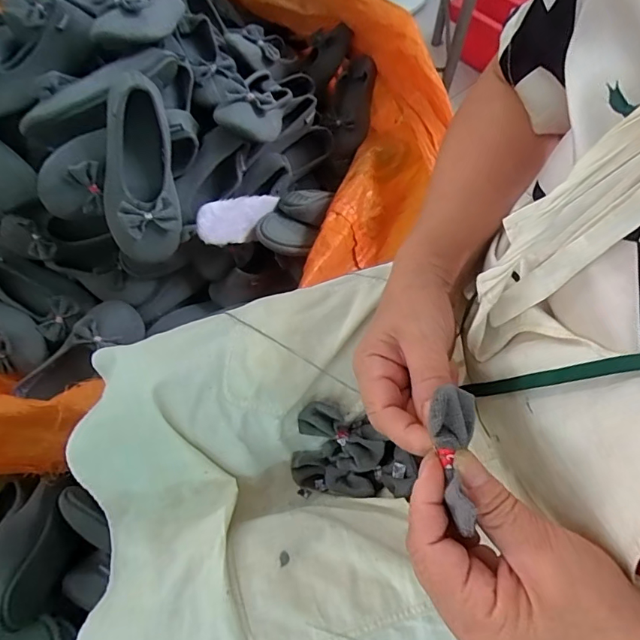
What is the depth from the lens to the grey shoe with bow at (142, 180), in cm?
61.3
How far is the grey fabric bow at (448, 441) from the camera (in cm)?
22.4
